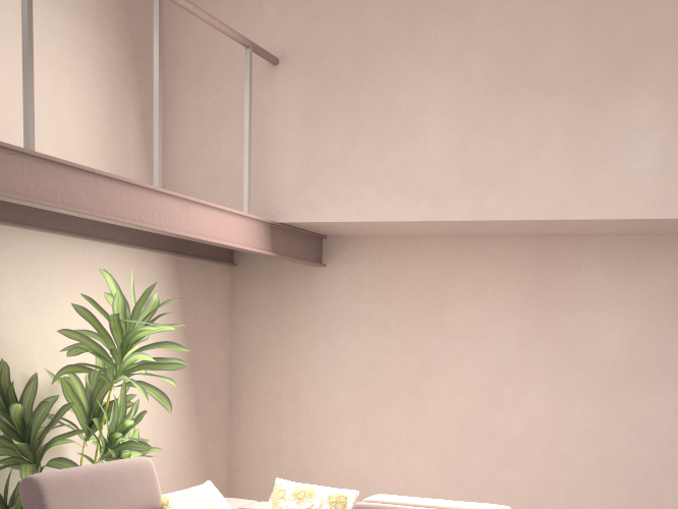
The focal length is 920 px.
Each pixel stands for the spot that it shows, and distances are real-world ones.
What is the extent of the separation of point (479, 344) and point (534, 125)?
146 centimetres

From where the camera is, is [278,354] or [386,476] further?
[278,354]

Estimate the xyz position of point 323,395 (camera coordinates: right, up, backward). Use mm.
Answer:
(-116, -973, -6434)

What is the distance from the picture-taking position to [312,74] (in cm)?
592

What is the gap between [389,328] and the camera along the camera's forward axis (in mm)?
6284

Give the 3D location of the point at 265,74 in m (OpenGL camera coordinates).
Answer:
(-0.43, 1.05, -6.05)

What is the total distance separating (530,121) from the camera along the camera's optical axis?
5334 mm

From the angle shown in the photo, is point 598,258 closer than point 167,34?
Yes

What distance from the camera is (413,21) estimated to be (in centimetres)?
568

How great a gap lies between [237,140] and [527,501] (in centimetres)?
292

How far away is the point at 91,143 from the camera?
566 centimetres

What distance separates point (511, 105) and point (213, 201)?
197 cm

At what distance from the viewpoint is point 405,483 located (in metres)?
6.12

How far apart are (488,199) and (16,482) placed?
298 centimetres

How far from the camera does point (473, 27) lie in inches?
218

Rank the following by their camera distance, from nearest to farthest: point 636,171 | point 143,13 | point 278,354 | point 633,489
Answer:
point 636,171
point 633,489
point 143,13
point 278,354

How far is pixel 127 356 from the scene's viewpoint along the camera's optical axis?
4.56 metres

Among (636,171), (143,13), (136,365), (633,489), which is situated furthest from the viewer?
(143,13)

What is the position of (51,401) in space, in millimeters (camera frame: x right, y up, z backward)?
(-1391, -716, -4568)

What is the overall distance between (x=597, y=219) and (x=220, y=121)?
2447 millimetres

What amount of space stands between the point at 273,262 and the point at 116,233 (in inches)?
52.9

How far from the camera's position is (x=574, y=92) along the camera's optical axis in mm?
5251

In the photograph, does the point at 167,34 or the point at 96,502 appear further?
the point at 167,34
